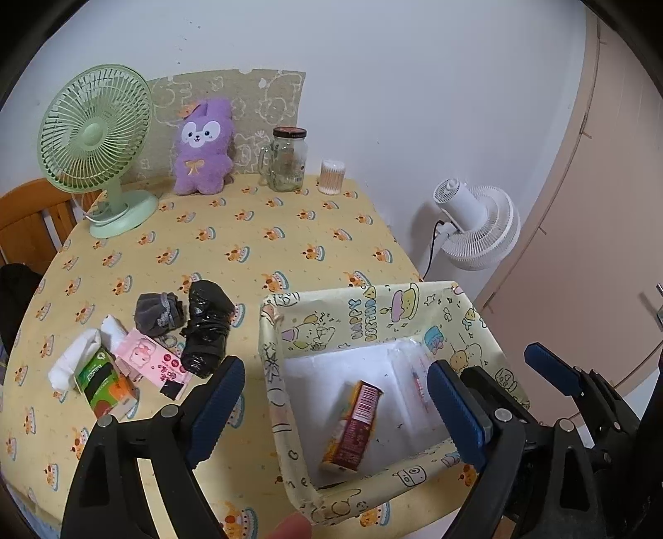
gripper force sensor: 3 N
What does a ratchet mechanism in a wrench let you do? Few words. Turn fasteners without repositioning the wrench
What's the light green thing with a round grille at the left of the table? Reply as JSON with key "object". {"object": "fan"}
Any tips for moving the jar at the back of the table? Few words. Grip gently, keep upright; it's glass.
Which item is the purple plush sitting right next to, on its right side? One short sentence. The purple plush is next to a clear glass jar with a dark lid.
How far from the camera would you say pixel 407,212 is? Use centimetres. 80.1
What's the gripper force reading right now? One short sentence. The gripper force sensor reads 3 N.
